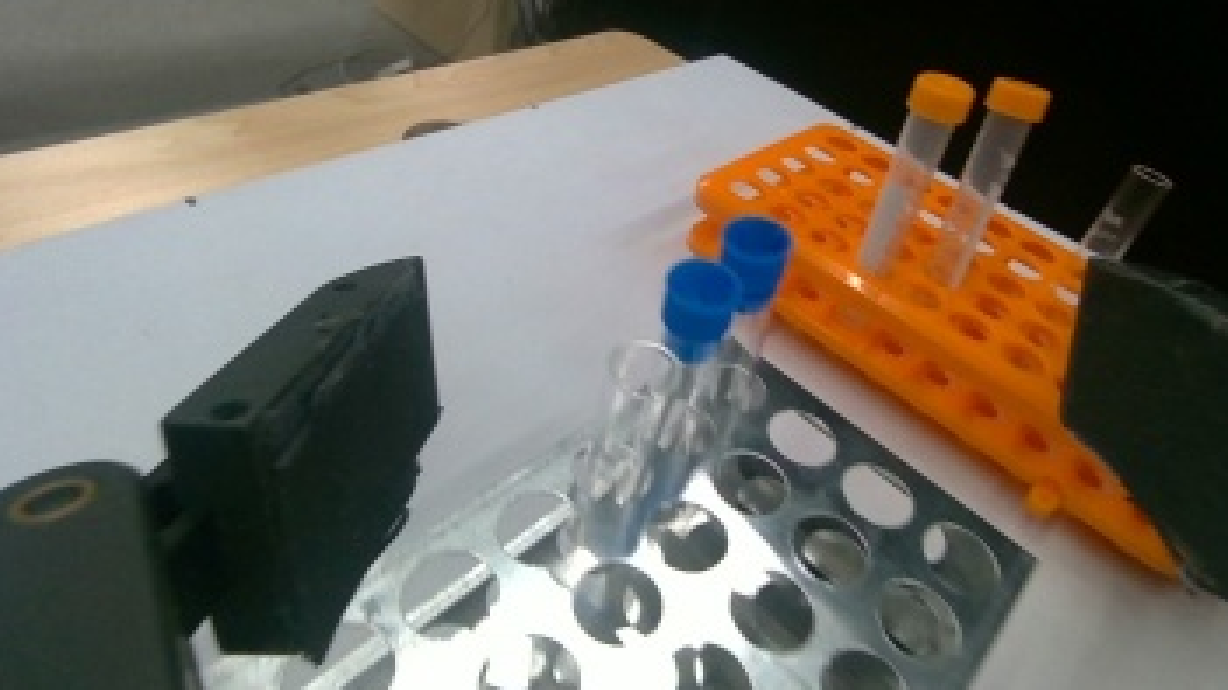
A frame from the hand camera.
(1) If a vertical line swept across the image from left to right, which would it hit last: the orange cap seen at column 942, row 96 or the blue cap seen at column 757, row 239?
Solution: The orange cap.
(2) Which way would a fan aimed from the blue cap seen at column 757, row 239 at the orange cap seen at column 942, row 96 push the air, left or right as seen by the camera?
Solution: Right.
(3) If the blue cap seen at column 757, row 239 were perfectly sharp in this shot, would any blur on the orange cap seen at column 942, row 96 come from it being behind the focus or in front of the focus?
Solution: Behind the focus.
(4) With only the camera's flash lighting them and equally reflective surfaces, which should I tell someone will look dimmer, the orange cap seen at column 942, row 96 or the blue cap seen at column 757, row 239?
Solution: The orange cap.
